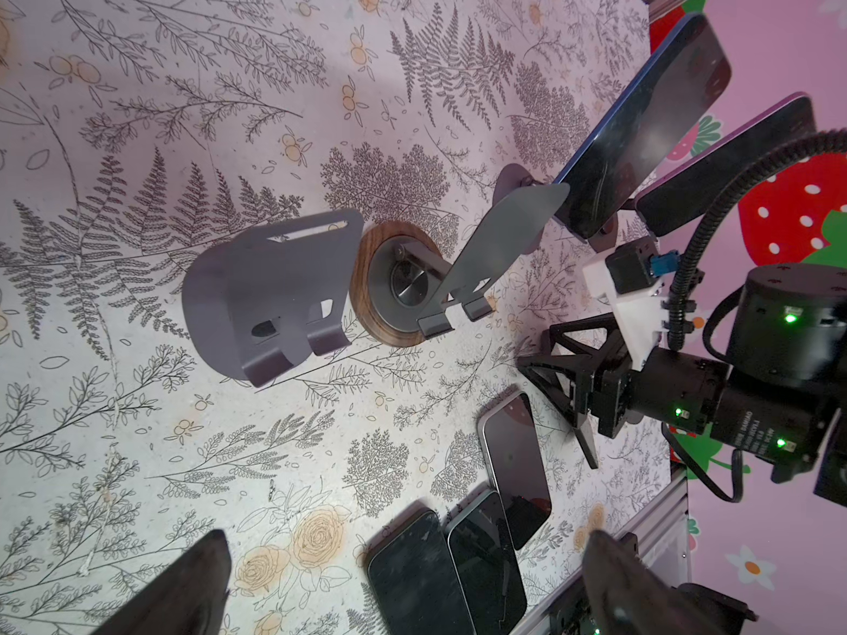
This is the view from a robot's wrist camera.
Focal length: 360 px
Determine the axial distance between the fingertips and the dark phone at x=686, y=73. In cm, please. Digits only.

25.7

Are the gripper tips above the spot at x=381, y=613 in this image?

yes

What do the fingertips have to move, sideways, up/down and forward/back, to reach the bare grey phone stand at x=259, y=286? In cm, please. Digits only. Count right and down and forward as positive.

-5.9, -4.0, 8.2

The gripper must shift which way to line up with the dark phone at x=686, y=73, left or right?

right

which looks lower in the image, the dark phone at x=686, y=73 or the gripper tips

the gripper tips

